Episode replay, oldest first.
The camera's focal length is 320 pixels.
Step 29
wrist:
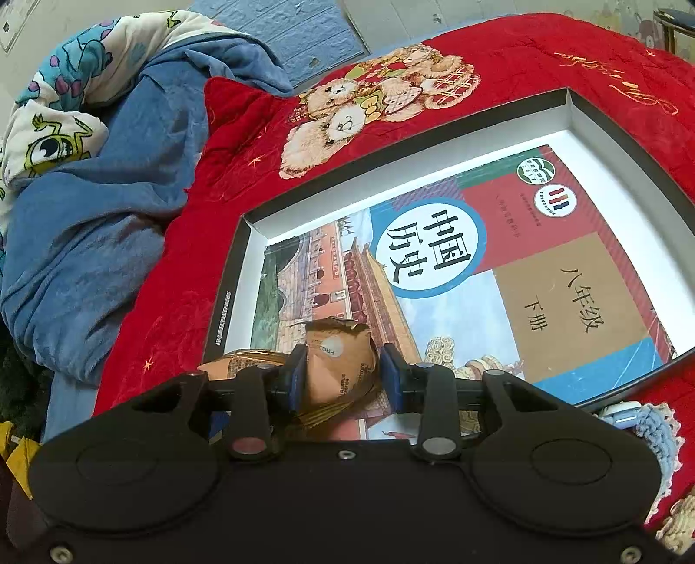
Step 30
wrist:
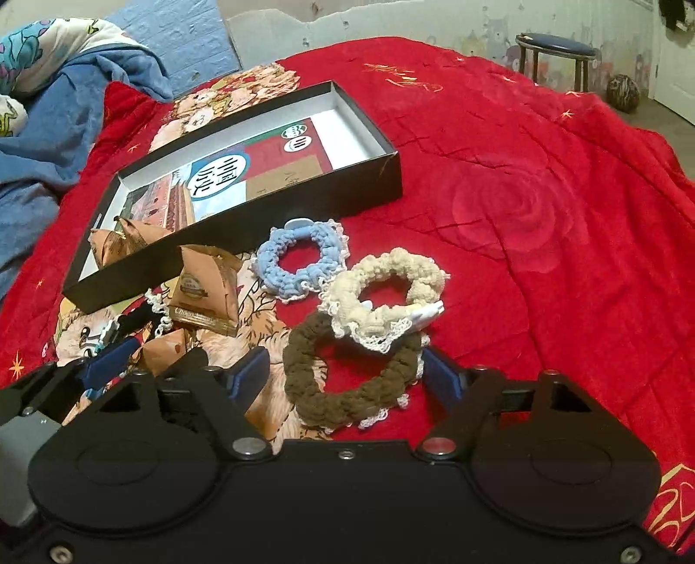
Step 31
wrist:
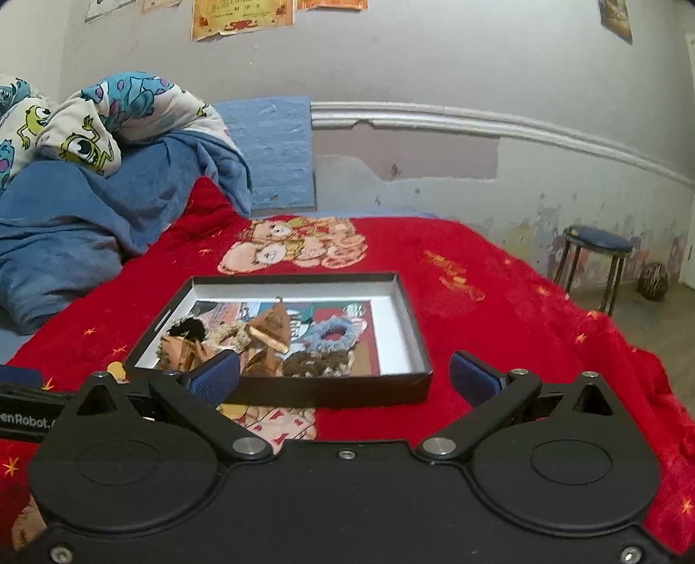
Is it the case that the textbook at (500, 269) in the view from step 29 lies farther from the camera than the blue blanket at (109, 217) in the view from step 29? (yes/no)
no

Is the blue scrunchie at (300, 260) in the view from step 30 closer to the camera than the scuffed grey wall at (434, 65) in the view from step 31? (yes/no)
yes

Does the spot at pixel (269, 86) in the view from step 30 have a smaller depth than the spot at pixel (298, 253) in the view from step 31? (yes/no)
yes

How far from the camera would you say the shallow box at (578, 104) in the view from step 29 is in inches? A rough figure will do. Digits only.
7

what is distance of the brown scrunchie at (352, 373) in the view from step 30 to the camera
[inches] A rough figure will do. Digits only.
7

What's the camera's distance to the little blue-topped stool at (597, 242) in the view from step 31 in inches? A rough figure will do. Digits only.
34

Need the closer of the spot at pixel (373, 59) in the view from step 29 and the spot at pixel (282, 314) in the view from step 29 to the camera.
spot at pixel (282, 314) in the view from step 29

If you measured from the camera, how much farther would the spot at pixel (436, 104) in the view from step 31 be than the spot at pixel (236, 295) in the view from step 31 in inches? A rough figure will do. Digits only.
22

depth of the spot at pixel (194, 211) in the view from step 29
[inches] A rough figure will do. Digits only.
19

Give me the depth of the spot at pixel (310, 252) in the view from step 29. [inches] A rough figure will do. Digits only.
11

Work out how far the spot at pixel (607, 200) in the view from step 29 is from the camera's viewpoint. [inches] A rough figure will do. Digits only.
6

